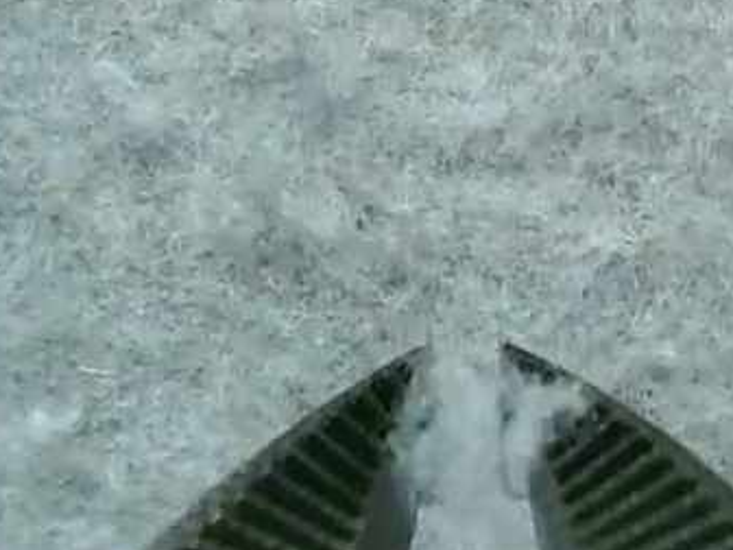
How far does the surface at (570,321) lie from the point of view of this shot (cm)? Approx. 16 centimeters.
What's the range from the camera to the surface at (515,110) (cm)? Approx. 17 centimeters.
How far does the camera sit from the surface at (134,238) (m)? Approx. 0.18 meters.
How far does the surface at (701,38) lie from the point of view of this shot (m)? Approx. 0.16 meters.
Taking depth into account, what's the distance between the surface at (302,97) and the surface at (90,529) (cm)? Approx. 8 centimeters.
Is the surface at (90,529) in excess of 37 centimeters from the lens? No.
